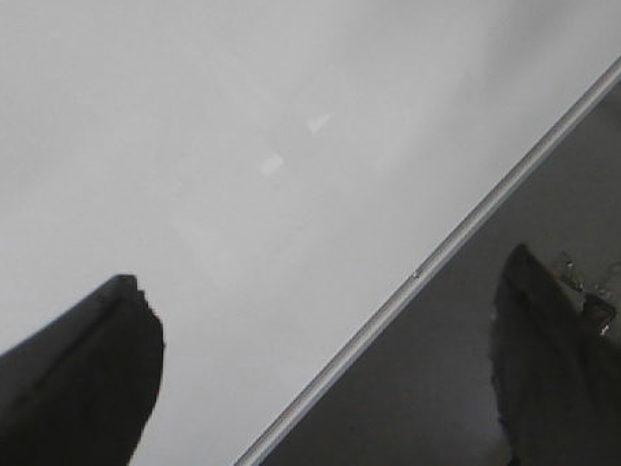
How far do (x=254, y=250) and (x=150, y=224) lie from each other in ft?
0.224

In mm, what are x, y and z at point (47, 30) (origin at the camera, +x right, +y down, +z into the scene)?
(-111, -85, 281)

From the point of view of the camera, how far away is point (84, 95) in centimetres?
30.3

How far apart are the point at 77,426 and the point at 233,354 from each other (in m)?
0.339

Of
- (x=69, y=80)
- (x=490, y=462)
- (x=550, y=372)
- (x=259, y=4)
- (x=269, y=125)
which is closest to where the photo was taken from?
(x=550, y=372)

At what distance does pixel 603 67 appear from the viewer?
0.501m

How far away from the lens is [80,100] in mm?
303

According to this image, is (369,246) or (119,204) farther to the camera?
(369,246)

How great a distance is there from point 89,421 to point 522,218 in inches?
45.78

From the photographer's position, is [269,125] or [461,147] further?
[461,147]

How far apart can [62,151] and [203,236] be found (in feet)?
0.303

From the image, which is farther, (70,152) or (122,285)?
(70,152)

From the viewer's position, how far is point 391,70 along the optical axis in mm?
389

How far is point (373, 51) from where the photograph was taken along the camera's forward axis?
1.236 feet

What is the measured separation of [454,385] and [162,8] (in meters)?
0.952

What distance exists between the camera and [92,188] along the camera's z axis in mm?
327

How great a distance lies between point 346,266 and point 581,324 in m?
0.349

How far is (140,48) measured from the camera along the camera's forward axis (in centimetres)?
30.5

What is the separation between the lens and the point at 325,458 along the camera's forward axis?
112.9cm

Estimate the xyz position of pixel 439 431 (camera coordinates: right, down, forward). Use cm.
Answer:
(20.8, 31.7, 111.8)

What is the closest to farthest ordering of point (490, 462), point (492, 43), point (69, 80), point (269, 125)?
point (69, 80)
point (269, 125)
point (492, 43)
point (490, 462)

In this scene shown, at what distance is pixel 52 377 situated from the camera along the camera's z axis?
8.5cm

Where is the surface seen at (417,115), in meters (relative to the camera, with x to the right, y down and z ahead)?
(0.067, -0.074, 0.417)
